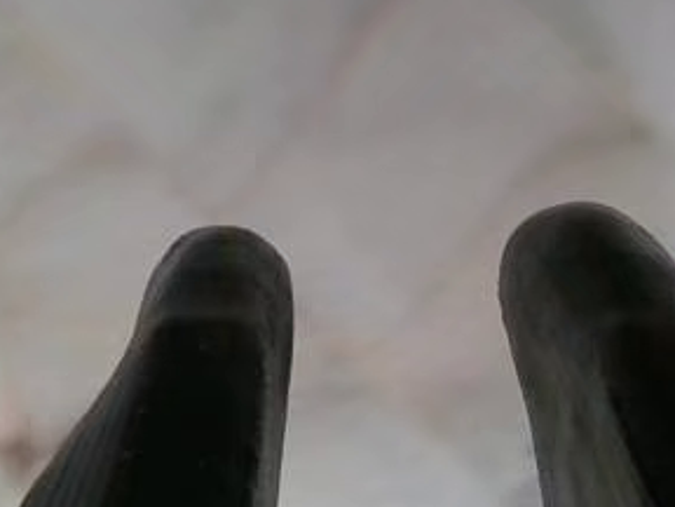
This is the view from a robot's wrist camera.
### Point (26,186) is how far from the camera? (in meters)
0.677

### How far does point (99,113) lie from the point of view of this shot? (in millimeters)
670

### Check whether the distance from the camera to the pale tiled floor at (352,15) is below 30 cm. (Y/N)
N

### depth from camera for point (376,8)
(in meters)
0.654

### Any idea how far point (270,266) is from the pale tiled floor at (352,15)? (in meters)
0.587

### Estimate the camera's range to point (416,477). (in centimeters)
65.3

